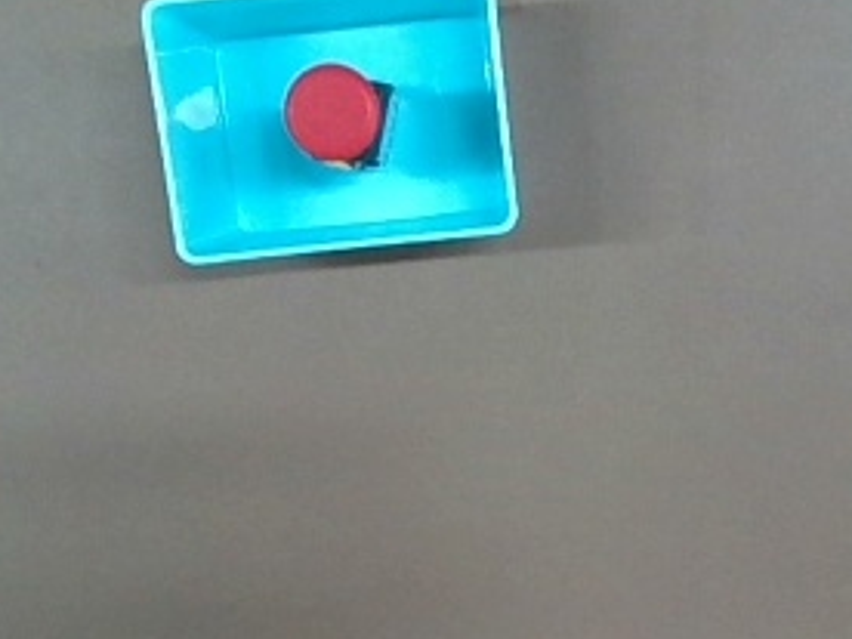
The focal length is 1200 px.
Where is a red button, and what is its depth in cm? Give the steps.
Location: (331, 112)
Edge pixels: (324, 165), (344, 65)
Size in the image = sqrt((344 - 324)**2 + (165 - 65)**2) = 102 px
True size ~ 4.1 cm
Depth = focal length * true size / size in the image = 1200 * 4.1 / 102 = 48.2 cm
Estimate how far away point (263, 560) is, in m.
0.603
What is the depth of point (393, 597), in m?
0.606
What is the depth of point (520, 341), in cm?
58.1
